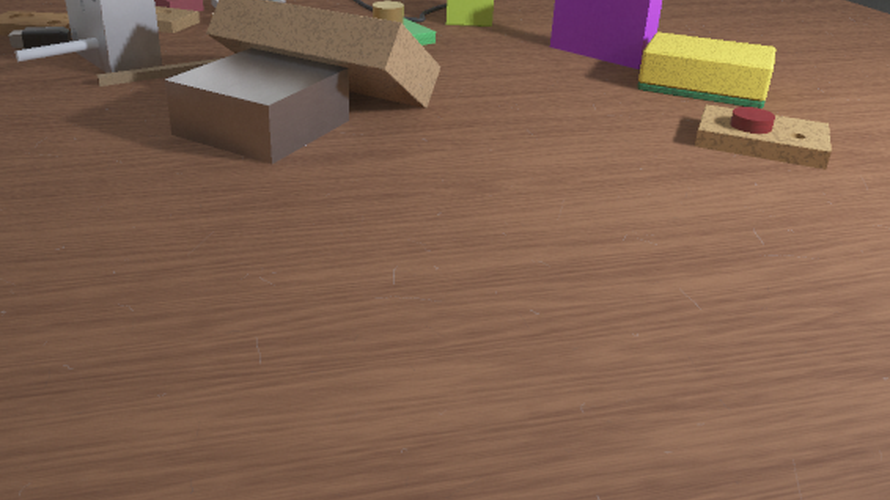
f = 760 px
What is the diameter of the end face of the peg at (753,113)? 2.7 centimetres
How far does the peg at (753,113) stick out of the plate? 1.0 centimetres
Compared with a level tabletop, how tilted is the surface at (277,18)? 52°
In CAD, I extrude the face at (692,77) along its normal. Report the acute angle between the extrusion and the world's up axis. 90°
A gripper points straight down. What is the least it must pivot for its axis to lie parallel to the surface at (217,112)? 0°
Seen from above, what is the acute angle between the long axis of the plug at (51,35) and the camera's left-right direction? 11°
